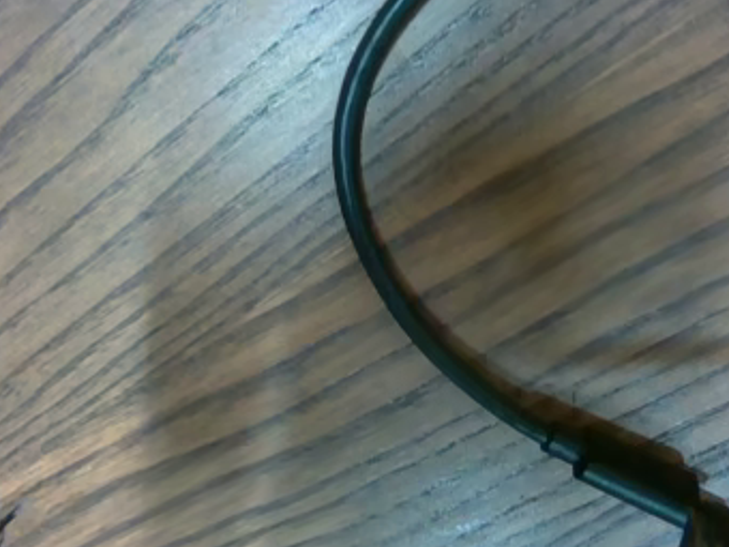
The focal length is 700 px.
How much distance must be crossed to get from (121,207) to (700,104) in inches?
4.29

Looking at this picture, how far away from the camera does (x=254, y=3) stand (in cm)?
12.6

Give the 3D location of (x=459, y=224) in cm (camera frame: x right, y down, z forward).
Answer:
(1.8, -0.9, 13.1)

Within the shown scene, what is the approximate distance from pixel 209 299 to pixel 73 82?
4.9 cm

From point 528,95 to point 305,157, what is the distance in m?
0.042

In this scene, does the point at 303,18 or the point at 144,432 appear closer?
the point at 303,18

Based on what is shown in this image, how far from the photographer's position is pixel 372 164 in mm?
130

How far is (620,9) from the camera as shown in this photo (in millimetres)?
119

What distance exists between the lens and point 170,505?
153 millimetres

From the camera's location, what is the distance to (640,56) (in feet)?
0.396

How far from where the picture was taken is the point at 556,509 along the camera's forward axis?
5.63 inches

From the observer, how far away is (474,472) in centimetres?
14.3

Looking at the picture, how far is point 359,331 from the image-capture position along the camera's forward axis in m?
0.138

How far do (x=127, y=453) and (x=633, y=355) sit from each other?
0.107 meters

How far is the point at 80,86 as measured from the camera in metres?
0.133

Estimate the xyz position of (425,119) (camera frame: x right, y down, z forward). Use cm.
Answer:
(1.1, -2.8, 12.7)

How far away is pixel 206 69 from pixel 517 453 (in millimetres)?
96

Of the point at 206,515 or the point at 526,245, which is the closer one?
the point at 526,245

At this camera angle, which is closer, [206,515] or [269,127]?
[269,127]

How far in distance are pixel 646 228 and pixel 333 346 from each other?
0.063m

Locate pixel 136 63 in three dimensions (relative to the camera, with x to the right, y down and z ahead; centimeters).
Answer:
(-4.3, -4.0, 13.1)
